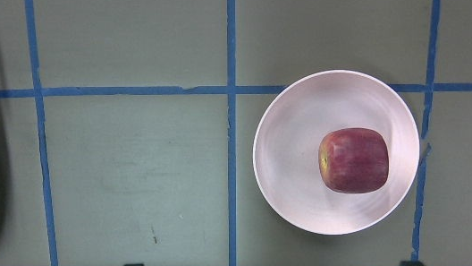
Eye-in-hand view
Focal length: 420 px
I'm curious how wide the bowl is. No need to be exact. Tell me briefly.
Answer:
That'd be about 194 millimeters.
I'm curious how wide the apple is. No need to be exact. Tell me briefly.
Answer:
That'd be about 76 millimeters.
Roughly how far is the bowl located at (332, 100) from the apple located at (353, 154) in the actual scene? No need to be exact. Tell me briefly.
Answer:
Looks like 88 millimeters.
